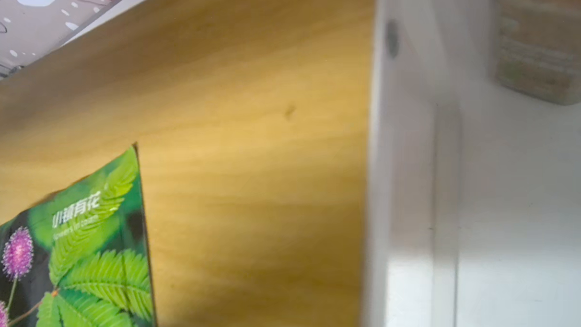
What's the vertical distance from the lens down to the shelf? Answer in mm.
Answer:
About 64 millimetres
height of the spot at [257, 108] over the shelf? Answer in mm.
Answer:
About 0 millimetres
